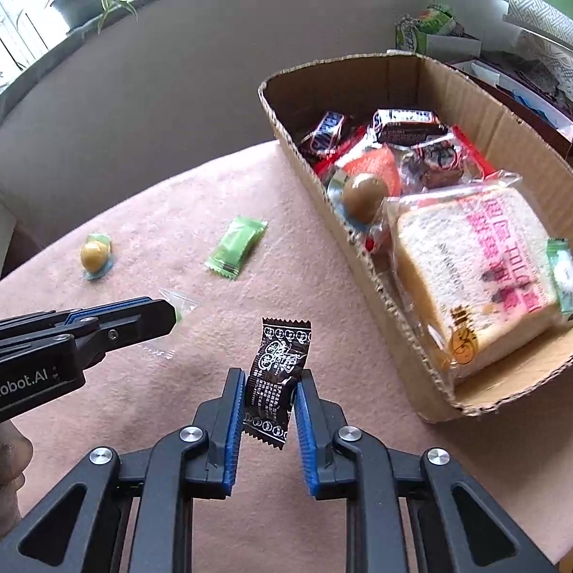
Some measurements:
Does the printed candy packet have a width smaller than 31 mm? Return a boolean. -> true
which way should the bagged bread slice move sideways to be horizontally centered in the image? one word please. -> left
What displacement of the flat sachet at (x=236, y=247), in camera-frame left/right, up/down and forward/back, would make it coincide with the bagged bread slice at (x=470, y=269)? (Unit: mm) Use signs: + is left and up and forward. -> [-114, -22, -86]
which direction does the bagged bread slice need to be dragged to reach the domed jelly cup, right or left? -> left
If the bagged bread slice stays put, which way does the printed candy packet go to reach it, right or left? -> right
As seen in the frame, should the domed jelly cup be carried up or down to reach the printed candy packet? -> down
Does the domed jelly cup lie closer to the camera than the printed candy packet, or farther from it? -> farther
